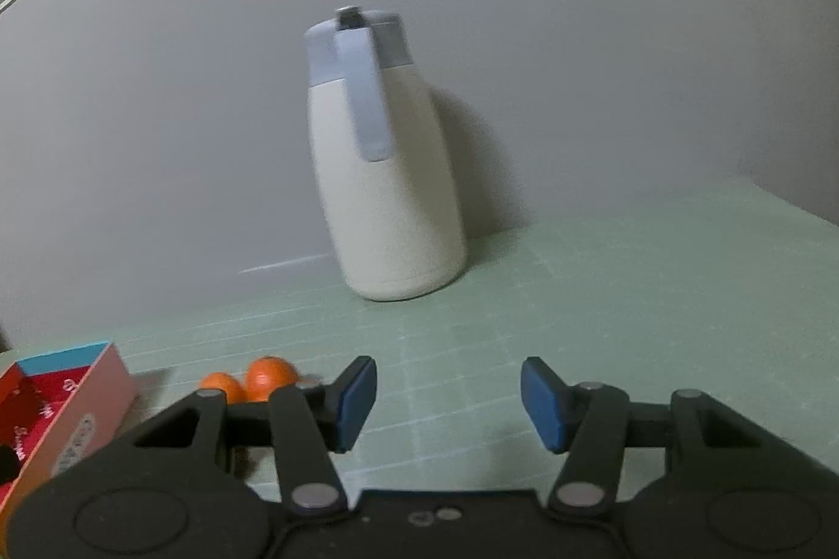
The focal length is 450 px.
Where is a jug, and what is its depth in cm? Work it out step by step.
Location: (388, 197)
Endpoints: (314, 167), (443, 138)
Apparent size = √((443 - 314)² + (167 - 138)²) = 132 px
Actual size ≈ 12.1 cm
Distance = focal length · actual size / apparent size = 450 · 12.1 / 132 = 41.2 cm
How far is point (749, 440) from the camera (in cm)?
6.5
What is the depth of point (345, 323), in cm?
40.1
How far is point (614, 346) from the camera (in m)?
0.30
